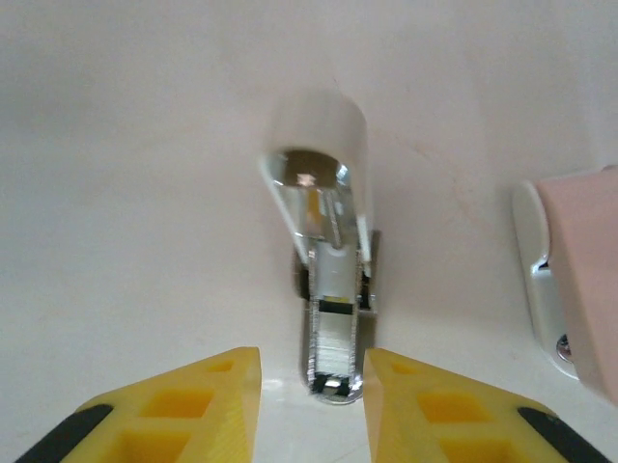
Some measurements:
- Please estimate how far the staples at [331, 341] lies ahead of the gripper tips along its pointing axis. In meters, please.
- 0.03m
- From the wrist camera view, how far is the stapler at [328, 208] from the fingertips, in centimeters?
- 4cm
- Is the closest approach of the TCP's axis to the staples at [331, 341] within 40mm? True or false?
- True
